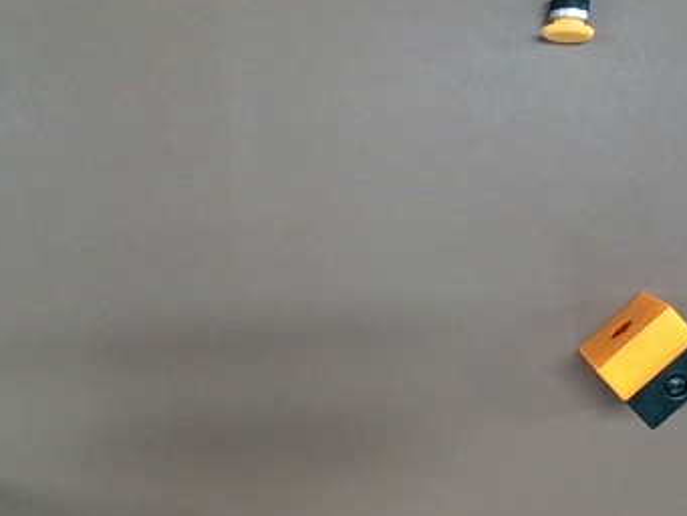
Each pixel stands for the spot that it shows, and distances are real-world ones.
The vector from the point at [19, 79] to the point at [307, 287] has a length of 0.283 metres.
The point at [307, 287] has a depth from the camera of 0.649 metres.
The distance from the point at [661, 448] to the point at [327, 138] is 0.380 metres.
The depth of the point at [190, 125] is 0.646 metres.
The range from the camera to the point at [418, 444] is 0.654 metres.
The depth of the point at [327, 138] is 0.634 metres.
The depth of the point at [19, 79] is 0.656 metres.
